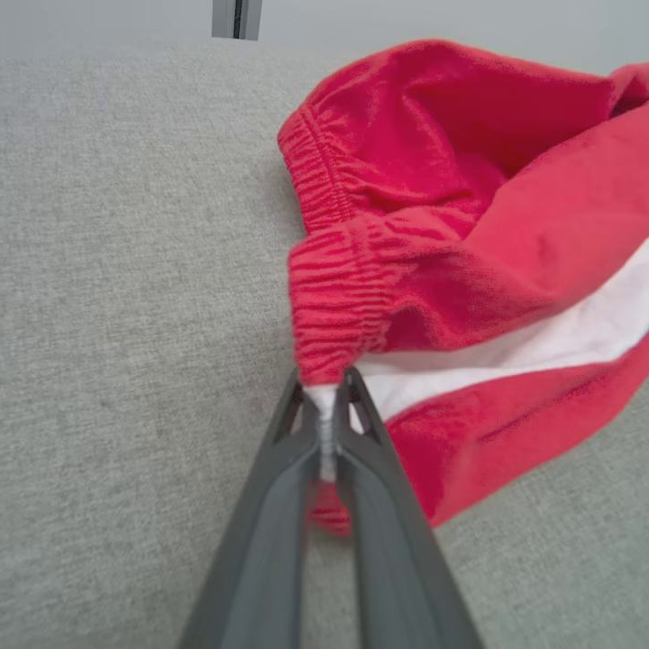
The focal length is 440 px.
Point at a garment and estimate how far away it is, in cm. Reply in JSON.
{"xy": [526, 234], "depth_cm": 13.9}
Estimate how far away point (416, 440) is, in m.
0.114
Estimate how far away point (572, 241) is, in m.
0.135
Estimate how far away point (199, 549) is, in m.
0.108
